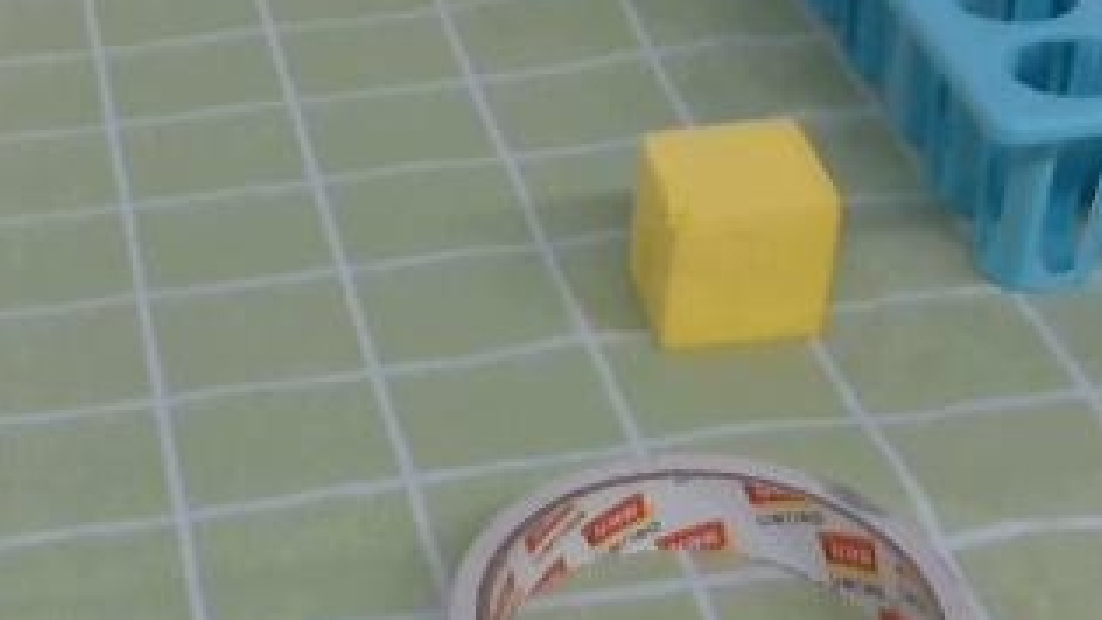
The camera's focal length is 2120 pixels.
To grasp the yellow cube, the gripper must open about 2 in.
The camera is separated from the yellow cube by 18 in.
